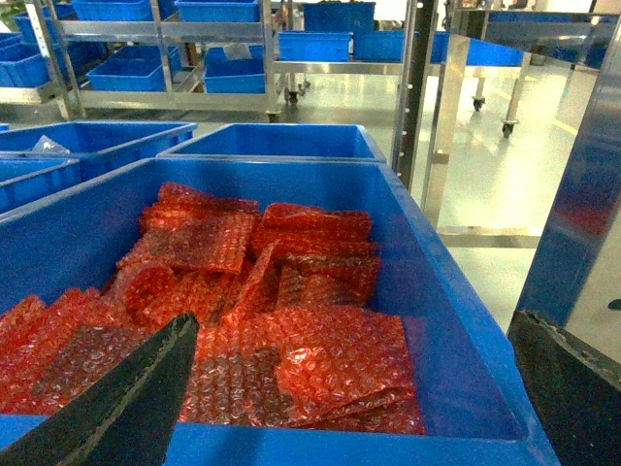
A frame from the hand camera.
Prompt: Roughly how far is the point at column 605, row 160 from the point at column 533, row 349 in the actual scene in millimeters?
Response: roughly 153 millimeters

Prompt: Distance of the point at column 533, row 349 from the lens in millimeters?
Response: roughly 93 millimeters

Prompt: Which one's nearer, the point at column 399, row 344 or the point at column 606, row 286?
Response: the point at column 606, row 286

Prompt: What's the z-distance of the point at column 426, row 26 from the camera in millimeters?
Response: roughly 724 millimeters

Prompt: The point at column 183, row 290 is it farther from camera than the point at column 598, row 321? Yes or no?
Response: yes

